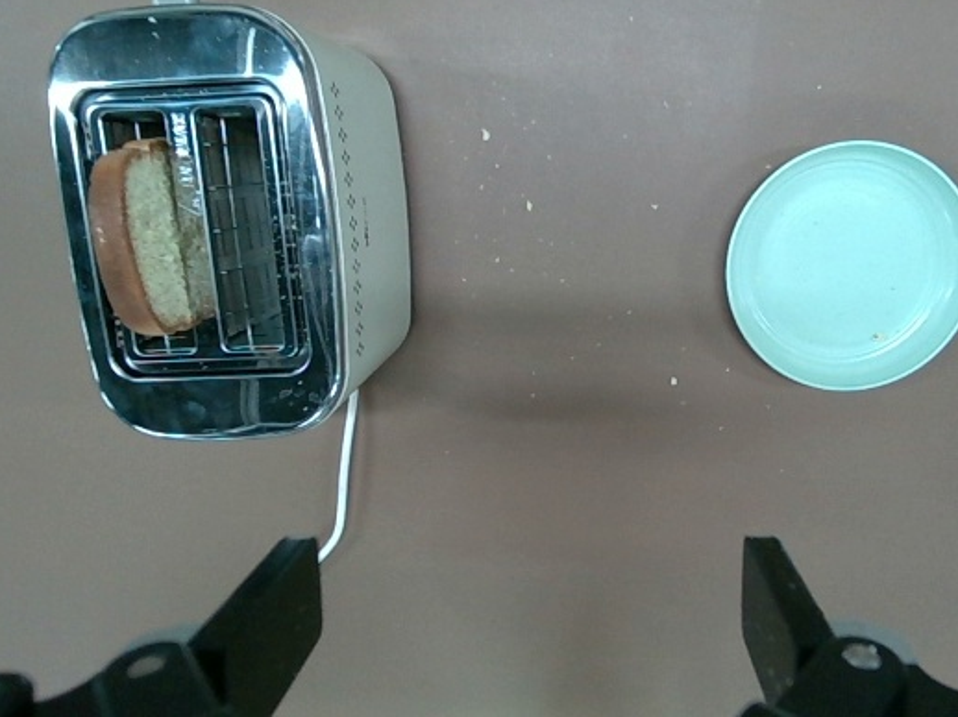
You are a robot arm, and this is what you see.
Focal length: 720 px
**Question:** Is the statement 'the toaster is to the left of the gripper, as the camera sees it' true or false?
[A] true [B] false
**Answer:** A

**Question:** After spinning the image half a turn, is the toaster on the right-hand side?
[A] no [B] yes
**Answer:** B

